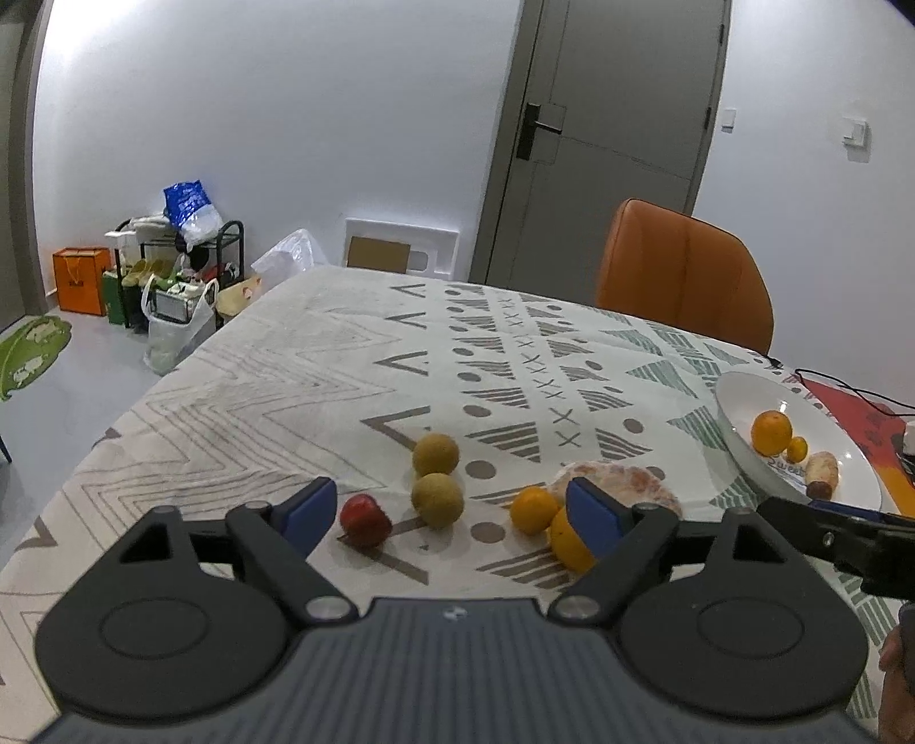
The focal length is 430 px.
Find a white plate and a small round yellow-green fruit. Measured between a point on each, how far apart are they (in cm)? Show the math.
White plate: at (742, 394), depth: about 34.1 cm
Small round yellow-green fruit: at (436, 497), depth: about 20.0 cm
Offset in the image plane: about 28.9 cm
Depth offset = 34.1 - 20.0 = 14.1 cm
Total distance = sqrt(offset in the image plane^2 + depth offset^2) = sqrt(28.9^2 + 14.1^2) = 32.2 cm
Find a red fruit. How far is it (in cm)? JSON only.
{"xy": [366, 525], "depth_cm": 18.1}
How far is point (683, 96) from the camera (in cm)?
127.5
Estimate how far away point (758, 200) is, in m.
1.099
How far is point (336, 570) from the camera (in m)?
0.172
